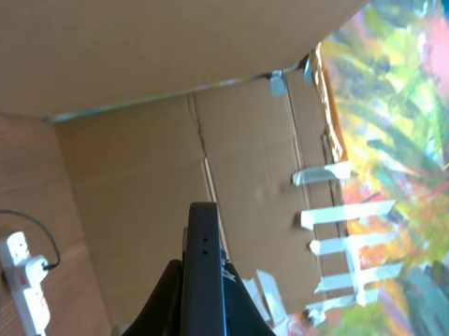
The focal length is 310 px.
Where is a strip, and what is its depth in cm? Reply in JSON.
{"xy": [351, 211], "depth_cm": 100.2}
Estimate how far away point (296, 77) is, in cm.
94.3
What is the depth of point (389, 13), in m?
0.953
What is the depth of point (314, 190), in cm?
98.8
